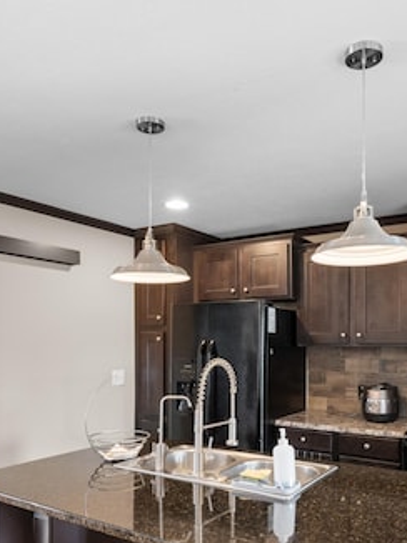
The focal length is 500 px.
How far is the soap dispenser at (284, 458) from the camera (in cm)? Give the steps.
Edge pixels: (284, 428), (283, 489)
Real size: about 20.9 cm
Apparent size = sqrt((284 - 283)^2 + (489 - 428)^2) = 61 px
Depth = focal length * real size / apparent size = 500 * 20.9 / 61 = 171.3 cm
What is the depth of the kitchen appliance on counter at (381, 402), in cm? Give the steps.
Edge pixels: (359, 399), (399, 399)
Real size: about 28.4 cm
Apparent size = 399 - 359 = 40 px
Depth = focal length * real size / apparent size = 500 * 28.4 / 40 = 355.0 cm
